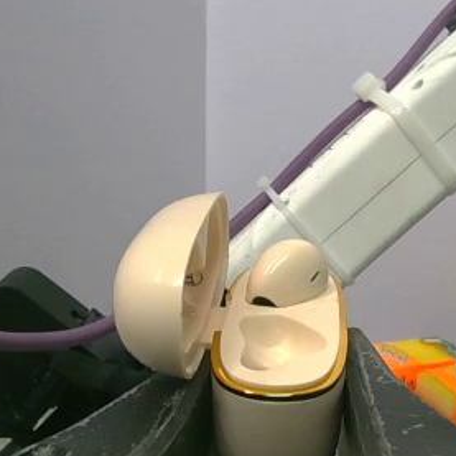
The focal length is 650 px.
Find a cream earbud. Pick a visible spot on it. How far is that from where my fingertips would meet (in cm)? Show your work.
Where the fingertips would meet: pixel (288, 341), depth ≈ 14.9 cm
Cream earbud: pixel (288, 275), depth ≈ 12.4 cm
Ahead = object depth − fingertip depth = 12.4 − 14.9 = -2.5 cm
Right of the fingertips ≈ 0.1 cm
Down from the fingertips ≈ -1.5 cm
Distance = √(ahead² + right² + down²) = √((-2.5)² + 0.1² + (-1.5)²) = 2.9 cm
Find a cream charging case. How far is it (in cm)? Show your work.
Pixel: (277, 358)
Edge pixels: (158, 214), (333, 452)
Size in pixels = √((333 − 158)² + (452 − 214)²) = 295 px
True size ≈ 5.0 cm
Distance from the camera = focal length × true size ÷ size in pixels = 650 × 5.0 ÷ 295 = 11.0 cm
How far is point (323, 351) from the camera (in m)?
0.109
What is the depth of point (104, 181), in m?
0.877
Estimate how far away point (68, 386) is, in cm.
31.5
